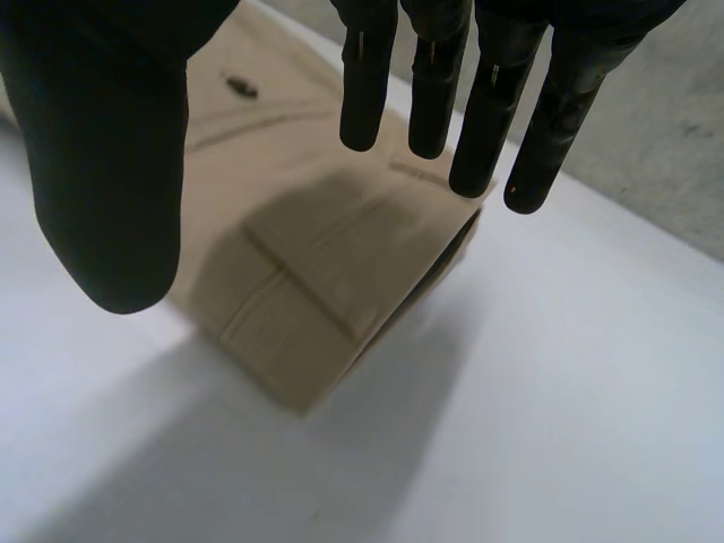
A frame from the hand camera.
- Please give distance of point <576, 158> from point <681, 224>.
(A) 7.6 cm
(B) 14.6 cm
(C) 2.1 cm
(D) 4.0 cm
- B
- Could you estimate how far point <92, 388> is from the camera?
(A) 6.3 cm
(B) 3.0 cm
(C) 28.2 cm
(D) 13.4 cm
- D
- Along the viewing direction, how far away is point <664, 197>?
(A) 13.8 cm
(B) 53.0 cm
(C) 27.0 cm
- B
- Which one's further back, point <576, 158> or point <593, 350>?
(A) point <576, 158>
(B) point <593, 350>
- A
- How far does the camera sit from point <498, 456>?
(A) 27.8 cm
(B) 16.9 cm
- B
